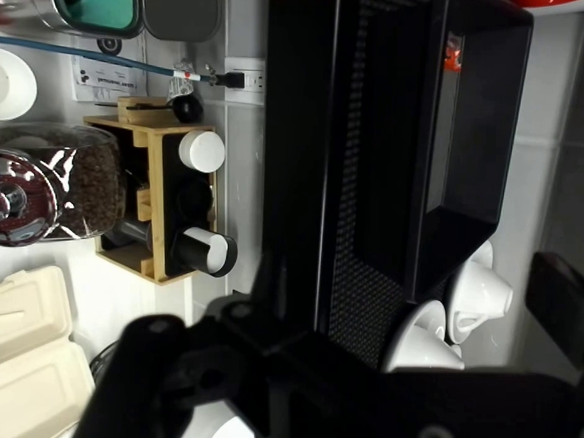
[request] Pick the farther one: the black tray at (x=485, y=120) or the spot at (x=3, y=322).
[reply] Farther: the spot at (x=3, y=322)
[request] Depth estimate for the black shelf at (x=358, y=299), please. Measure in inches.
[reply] Maybe 12.7 inches.
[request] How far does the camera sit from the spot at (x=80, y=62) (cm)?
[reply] I'd say 77.4 centimeters.
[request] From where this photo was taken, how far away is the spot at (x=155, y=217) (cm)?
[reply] Depth: 74.2 centimeters.
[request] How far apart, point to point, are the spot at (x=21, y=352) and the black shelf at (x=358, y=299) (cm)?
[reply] About 71.0 centimeters, straight-line.
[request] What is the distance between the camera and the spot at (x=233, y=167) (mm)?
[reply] 803 millimeters or so.
